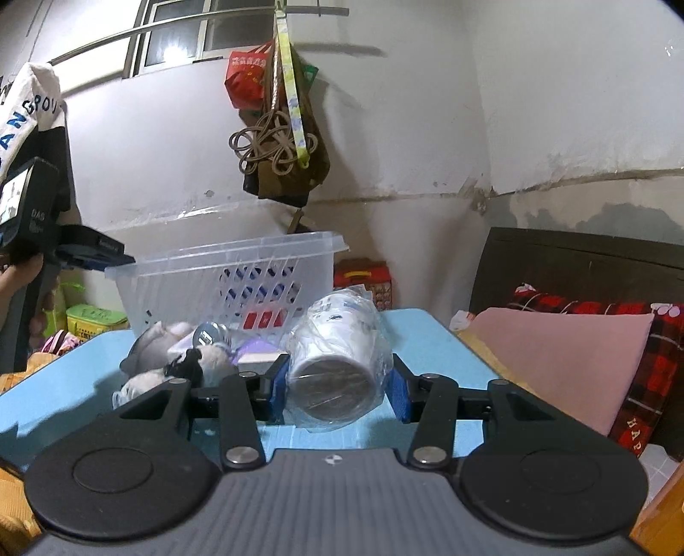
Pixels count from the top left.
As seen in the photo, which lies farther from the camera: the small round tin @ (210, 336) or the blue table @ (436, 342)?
The blue table
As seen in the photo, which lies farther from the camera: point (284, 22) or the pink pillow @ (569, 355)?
Point (284, 22)
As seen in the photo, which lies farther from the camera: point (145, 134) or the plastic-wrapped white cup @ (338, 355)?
Point (145, 134)
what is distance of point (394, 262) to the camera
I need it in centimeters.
Approx. 128.9 cm
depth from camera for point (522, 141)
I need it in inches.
Approx. 40.1 in
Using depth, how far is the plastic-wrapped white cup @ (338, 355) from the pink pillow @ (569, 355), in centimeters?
Approx. 70.2 cm
